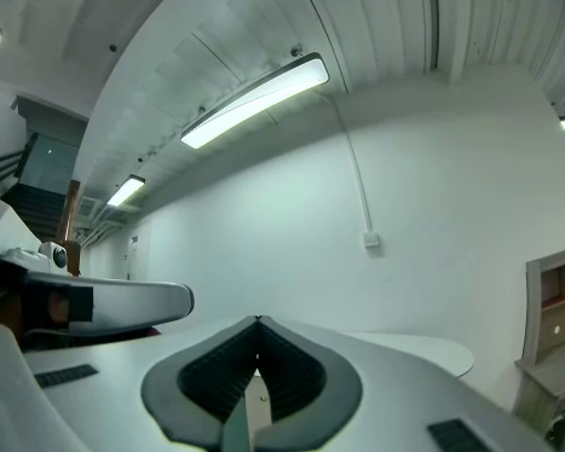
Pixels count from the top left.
Out of point 318,114 and point 317,68, closest to the camera is point 317,68.
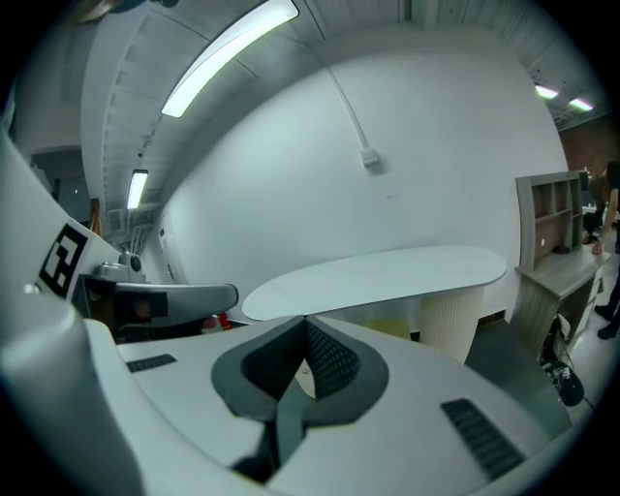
Out of point 251,290 and point 278,115, closest to the camera is point 278,115.
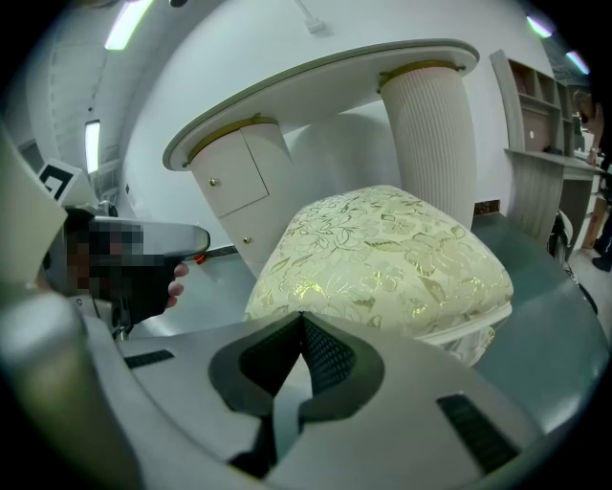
Out of point 346,122 and point 214,204, closest to the camera is point 214,204.
